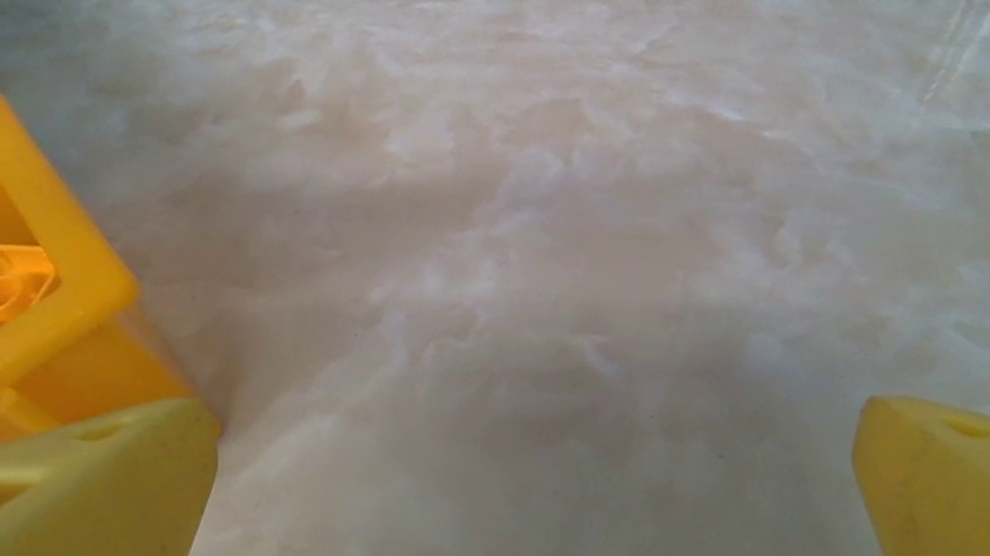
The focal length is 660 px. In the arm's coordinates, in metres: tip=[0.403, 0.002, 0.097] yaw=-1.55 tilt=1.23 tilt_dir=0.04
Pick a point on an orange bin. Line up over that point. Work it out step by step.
Orange bin: at (84, 355)
Going straight down, the gripper lands: below the picture
Error right in the picture ≈ -0.093 m
Error up in the picture ≈ 0.027 m
Picture right, in the arm's axes = (cos(yaw), sin(yaw)) = (cos(-1.55), sin(-1.55)) = (0.021, -1.000)
Picture up, in the arm's axes = (-sin(yaw), cos(yaw)) = (1.000, 0.021)
Move = error right × picture right + error up × picture up = -0.093 × (0.021, -1.000) + 0.027 × (1.000, 0.021) = (0.025, 0.094) m
Target = tip + move = (0.403, 0.002) + (0.025, 0.094) = (0.428, 0.096) m
Length of the move = √(0.025² + 0.094²) = 0.097 m
Already lined up (within 0.02 m)? 0.097 ≥ 0.02, so no
